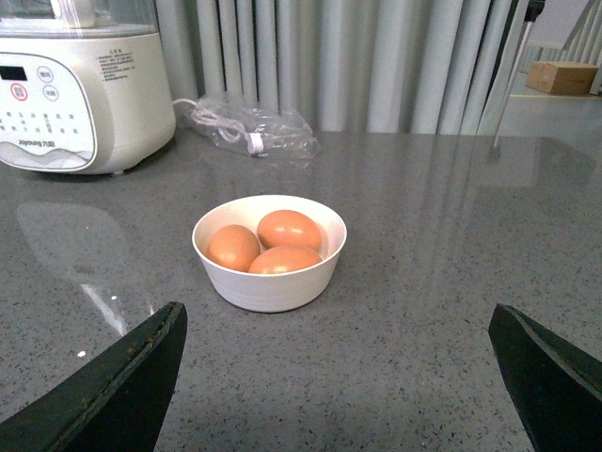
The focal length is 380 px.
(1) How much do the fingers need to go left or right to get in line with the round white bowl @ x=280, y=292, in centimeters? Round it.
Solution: left: 2 cm
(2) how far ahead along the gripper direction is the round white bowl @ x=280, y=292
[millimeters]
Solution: approx. 126 mm
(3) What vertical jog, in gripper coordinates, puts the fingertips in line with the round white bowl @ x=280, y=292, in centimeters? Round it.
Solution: down: 10 cm
